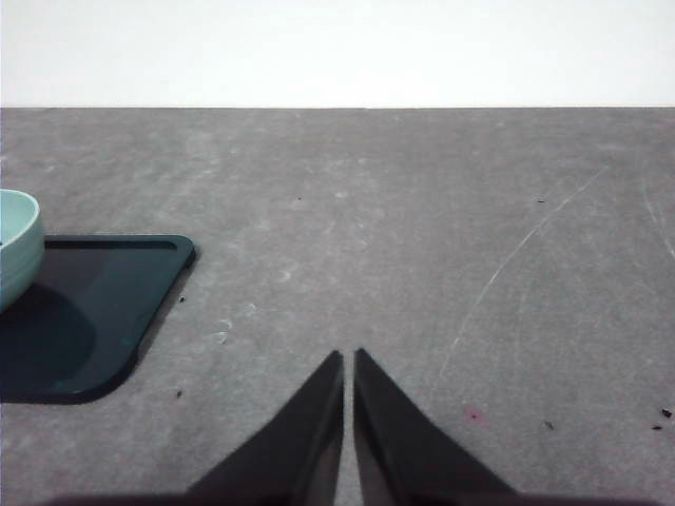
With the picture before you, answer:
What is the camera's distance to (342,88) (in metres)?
0.684

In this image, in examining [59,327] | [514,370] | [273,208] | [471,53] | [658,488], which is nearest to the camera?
[658,488]

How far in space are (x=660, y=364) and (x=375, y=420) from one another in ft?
0.853

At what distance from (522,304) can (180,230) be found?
11.18 inches

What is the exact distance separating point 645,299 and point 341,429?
293 millimetres

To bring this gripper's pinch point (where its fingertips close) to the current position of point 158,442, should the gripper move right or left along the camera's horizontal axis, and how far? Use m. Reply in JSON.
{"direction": "left", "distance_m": 0.095}

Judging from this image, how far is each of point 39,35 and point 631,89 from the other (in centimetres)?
83.0

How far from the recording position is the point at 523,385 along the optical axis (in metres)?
0.264

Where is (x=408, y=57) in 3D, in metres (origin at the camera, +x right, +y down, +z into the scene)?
(0.086, -0.268, 0.656)

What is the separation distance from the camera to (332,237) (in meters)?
0.399

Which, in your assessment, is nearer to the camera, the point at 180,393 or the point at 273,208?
the point at 180,393

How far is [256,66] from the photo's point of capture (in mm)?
675

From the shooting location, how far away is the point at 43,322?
310 millimetres

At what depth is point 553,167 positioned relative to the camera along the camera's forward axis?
0.509 m

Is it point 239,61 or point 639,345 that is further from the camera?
point 239,61

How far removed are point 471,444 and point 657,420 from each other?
0.321 feet

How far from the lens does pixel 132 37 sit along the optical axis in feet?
2.174

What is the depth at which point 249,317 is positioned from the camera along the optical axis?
31.6 cm

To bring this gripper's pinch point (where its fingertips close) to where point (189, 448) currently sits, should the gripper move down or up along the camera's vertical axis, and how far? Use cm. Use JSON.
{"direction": "down", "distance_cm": 6.8}

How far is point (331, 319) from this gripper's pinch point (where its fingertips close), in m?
0.191

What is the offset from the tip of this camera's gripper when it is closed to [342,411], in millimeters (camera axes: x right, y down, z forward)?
(-2, 7, -15)

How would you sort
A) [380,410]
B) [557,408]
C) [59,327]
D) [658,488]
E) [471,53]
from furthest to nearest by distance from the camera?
[471,53], [59,327], [557,408], [658,488], [380,410]

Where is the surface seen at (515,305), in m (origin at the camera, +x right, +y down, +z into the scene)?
(0.114, 0.036, 0.321)

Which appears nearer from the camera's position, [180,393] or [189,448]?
[189,448]

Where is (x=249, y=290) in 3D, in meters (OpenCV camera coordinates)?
(-0.069, 0.028, 0.341)

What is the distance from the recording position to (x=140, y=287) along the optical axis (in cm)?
34.0

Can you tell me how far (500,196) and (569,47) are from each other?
0.324m
